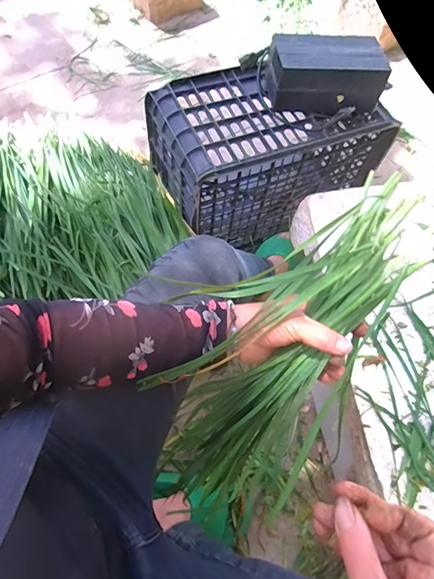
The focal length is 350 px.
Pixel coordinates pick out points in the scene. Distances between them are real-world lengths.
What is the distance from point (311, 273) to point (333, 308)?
0.041 meters

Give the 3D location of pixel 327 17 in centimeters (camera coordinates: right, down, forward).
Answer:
(44.8, -110.2, 143.0)

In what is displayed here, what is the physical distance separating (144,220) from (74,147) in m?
0.243

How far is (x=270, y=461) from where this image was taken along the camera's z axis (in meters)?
0.711

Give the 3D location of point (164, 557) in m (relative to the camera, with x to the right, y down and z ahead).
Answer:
(-0.054, 0.274, 0.361)

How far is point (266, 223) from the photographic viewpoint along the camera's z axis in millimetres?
857

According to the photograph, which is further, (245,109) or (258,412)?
(245,109)

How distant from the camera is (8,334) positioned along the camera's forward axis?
0.263m

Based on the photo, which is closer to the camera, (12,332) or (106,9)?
(12,332)

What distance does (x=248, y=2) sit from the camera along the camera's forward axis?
1.448 m

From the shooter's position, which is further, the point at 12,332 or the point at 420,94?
the point at 420,94

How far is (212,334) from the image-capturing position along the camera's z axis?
0.347 m

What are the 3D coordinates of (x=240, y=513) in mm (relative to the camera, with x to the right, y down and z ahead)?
(42, 406, 639)

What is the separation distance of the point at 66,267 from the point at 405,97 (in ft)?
4.139

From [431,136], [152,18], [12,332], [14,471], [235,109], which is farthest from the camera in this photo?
[152,18]

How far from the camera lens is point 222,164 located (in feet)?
2.090

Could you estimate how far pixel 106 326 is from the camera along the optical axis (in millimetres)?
321

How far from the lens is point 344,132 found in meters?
0.689

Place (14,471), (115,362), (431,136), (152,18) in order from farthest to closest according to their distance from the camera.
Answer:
(152,18) > (431,136) > (115,362) > (14,471)

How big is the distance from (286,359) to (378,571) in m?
0.179

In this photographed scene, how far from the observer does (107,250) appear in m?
0.764

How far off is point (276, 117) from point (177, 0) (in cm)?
102.9

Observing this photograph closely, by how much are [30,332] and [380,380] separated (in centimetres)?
51.6
